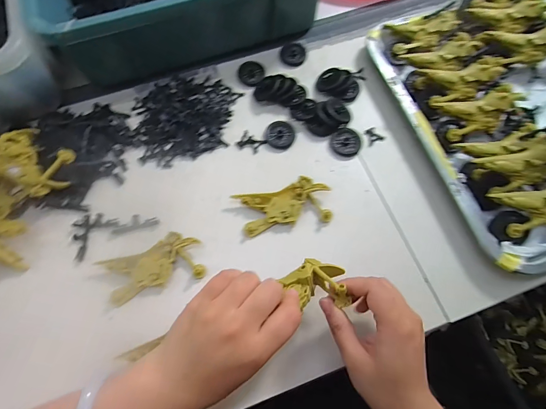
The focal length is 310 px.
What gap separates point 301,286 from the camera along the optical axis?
0.27 meters

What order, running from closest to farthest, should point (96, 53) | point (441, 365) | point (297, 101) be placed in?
point (297, 101)
point (96, 53)
point (441, 365)

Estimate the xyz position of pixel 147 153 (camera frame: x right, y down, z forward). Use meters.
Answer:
(-0.150, -0.061, 0.372)

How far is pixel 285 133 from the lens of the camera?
38.0cm

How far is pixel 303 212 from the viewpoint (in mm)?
344

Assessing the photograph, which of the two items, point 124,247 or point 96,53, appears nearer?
point 124,247

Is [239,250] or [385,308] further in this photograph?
[239,250]

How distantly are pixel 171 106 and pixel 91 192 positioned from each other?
0.14 metres

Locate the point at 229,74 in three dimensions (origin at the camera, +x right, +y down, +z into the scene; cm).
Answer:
(-5.8, -17.5, 41.8)

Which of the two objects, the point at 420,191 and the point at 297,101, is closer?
the point at 420,191

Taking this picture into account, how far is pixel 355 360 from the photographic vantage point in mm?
236

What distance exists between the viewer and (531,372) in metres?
0.60

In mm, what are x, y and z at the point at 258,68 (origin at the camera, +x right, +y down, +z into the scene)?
(-19, -182, 414)

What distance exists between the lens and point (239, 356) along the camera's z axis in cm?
20.3

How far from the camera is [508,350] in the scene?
628 mm

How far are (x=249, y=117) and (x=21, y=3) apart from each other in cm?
26.3

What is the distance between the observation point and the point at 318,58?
42.3 centimetres

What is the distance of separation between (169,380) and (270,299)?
0.276 feet

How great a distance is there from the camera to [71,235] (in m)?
0.33

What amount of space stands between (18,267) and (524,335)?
2.894 ft

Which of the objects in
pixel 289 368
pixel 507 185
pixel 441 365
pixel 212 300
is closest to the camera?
pixel 212 300

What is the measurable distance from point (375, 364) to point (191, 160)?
0.28 m

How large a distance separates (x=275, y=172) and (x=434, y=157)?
17.6 centimetres
